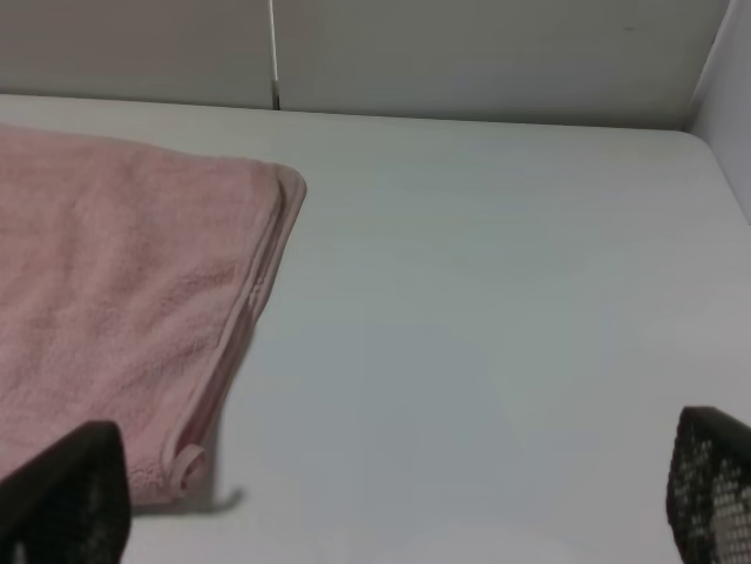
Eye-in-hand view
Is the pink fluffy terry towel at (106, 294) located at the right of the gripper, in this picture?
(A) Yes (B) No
(B) No
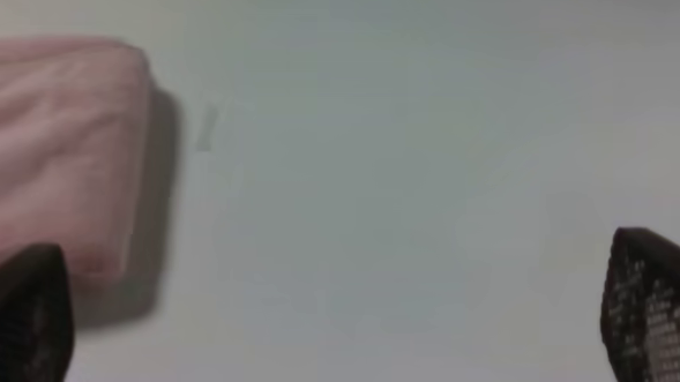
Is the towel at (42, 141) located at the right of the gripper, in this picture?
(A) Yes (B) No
(B) No
